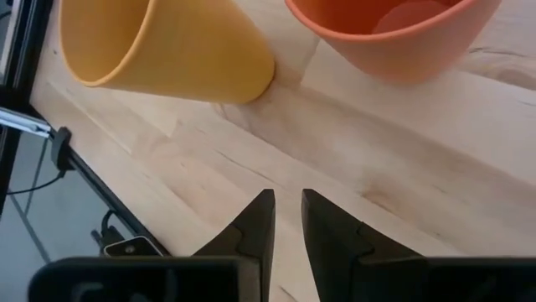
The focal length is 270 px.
Prompt: A person faces the camera. To push the orange-red cup at (x=400, y=38) toward the yellow-orange cup at (x=181, y=49), which way should they slide it, their left or right?
A) right
B) left
Response: A

Prompt: To widen the gap between the yellow-orange cup at (x=181, y=49) and the orange-red cup at (x=400, y=38) by moving only the orange-red cup at (x=400, y=38), should it be shoved left or right in the image?
A) left
B) right
Response: B

Prompt: Assuming the yellow-orange cup at (x=181, y=49) and the orange-red cup at (x=400, y=38) were identical in real size, which would cover fewer pixels, the orange-red cup at (x=400, y=38) or the yellow-orange cup at (x=181, y=49)?
A) the yellow-orange cup
B) the orange-red cup
Response: A

